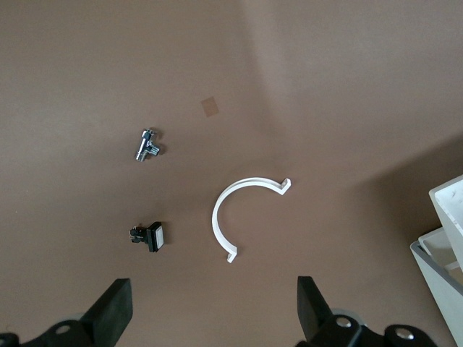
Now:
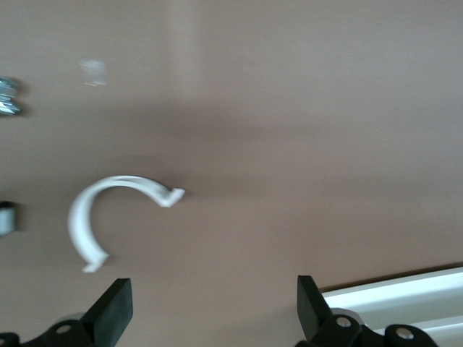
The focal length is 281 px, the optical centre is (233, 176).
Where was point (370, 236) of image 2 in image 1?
[449, 179]
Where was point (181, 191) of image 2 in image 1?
[289, 180]
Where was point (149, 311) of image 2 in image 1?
[277, 286]
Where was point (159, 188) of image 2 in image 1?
[272, 181]
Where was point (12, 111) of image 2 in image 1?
[155, 152]
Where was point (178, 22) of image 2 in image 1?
[265, 55]
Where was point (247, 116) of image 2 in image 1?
[329, 109]
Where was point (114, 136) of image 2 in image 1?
[231, 151]
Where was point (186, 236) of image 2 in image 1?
[298, 216]
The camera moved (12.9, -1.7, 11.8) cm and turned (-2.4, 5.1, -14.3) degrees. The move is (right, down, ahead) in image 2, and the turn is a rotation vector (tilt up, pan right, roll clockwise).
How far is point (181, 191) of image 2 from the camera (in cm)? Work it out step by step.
In image 1: (289, 180)
Lens distortion: small
Without the rotation = (289, 180) rotated by (2.4, -5.1, 14.3) degrees = (262, 179)
Parallax in x = 262 - 181 = 81 px
Pixels from centre = 262 - 233 = 29 px
Depth = (focal length * move right - pixels from centre * move ahead) / parallax = (281 * 12.9 - 29 * 11.8) / 81 = (3624.9 - 342.2) / 81 = 3282.7 / 81 = 40.5 cm
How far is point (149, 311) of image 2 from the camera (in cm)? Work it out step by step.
In image 1: (277, 286)
Lens distortion: small
Without the rotation = (277, 286) rotated by (2.4, -5.1, 14.3) degrees = (225, 276)
Parallax in x = 225 - 149 = 76 px
Pixels from centre = 225 - 233 = -8 px
Depth = (focal length * move right - pixels from centre * move ahead) / parallax = (281 * 12.9 - (-8) * 11.8) / 76 = (3624.9 - (-94.4)) / 76 = 3719.3 / 76 = 48.9 cm
